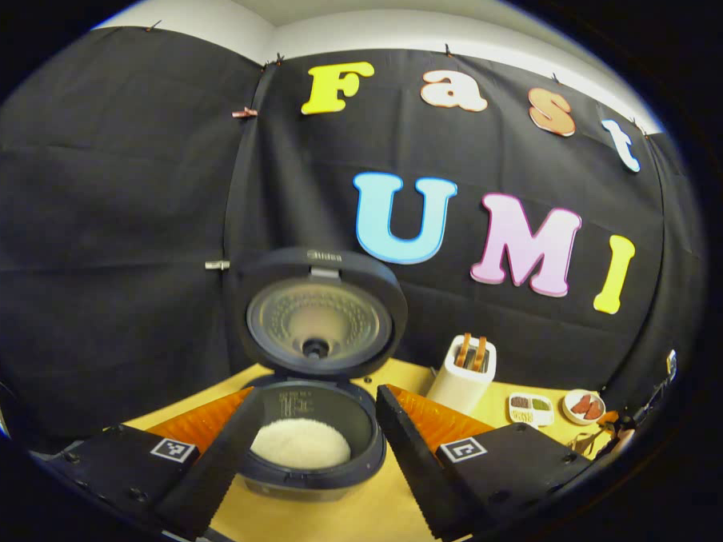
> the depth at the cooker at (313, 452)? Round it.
32 cm.
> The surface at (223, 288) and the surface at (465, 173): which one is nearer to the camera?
The surface at (465, 173).
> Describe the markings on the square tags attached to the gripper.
The tags have black-and-white blocky patterns, like fiducial markers.
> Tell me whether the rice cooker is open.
Yes, it's open.
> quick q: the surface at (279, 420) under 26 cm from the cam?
No.
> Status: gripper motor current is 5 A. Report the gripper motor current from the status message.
The gripper motor current is 5 A.
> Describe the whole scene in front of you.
A dark rice cooker with white contents stands on a light wooden table between two gripper fingers, with a white container and small dishes of food to the right. Behind the table hangs a black cloth backdrop decorated with large colorful letters.
